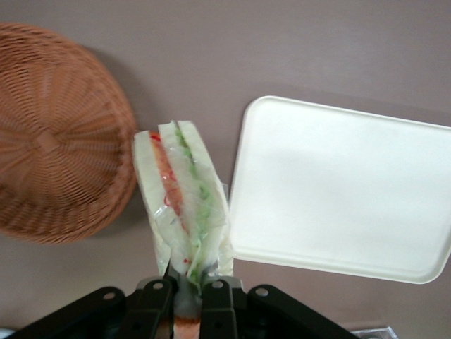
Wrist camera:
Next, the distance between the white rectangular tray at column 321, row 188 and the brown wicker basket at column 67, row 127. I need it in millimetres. about 393 mm
